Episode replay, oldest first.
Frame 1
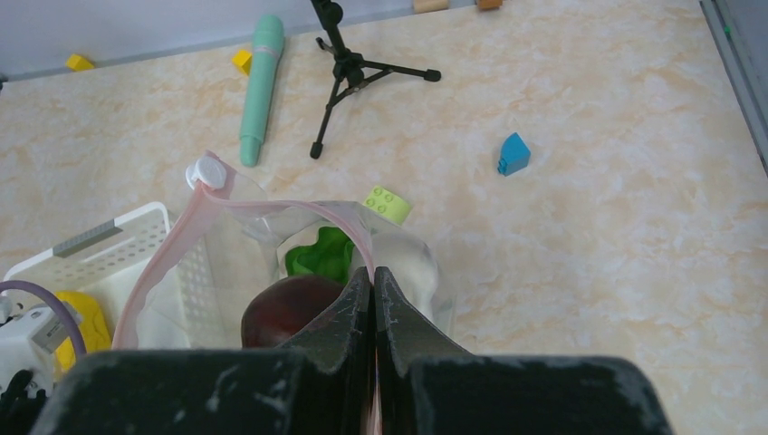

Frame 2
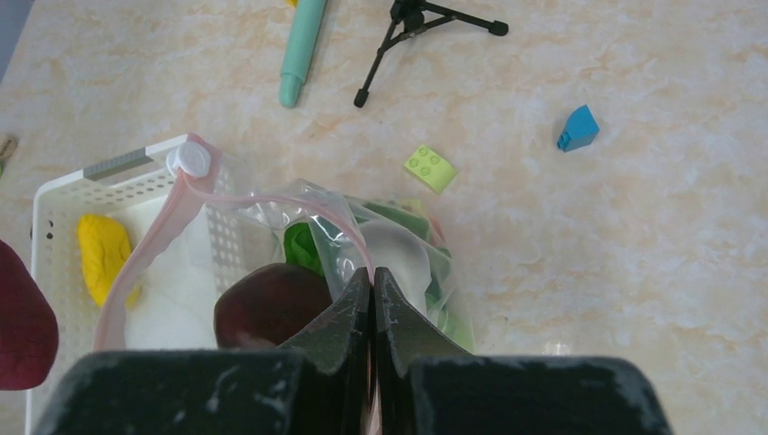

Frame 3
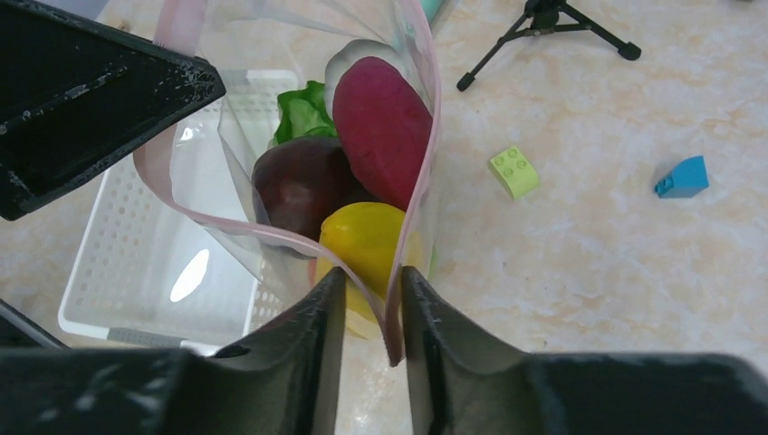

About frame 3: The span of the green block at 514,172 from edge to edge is 5.1cm.
